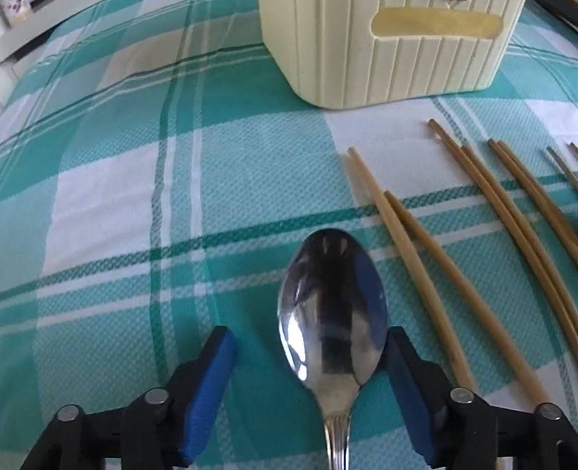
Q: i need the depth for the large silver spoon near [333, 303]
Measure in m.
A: Somewhere near 0.101 m.
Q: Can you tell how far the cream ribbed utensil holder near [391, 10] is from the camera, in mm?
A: Estimated at 122 mm.
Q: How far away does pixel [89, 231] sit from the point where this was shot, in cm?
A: Around 15.1 cm.
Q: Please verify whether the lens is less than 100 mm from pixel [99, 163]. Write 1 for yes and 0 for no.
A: 0
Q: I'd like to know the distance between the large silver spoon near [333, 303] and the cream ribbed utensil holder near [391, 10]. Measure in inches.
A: Best guess: 5.5 in.
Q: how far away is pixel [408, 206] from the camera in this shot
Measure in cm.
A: Pixel [408, 206] sits about 14.6 cm away.
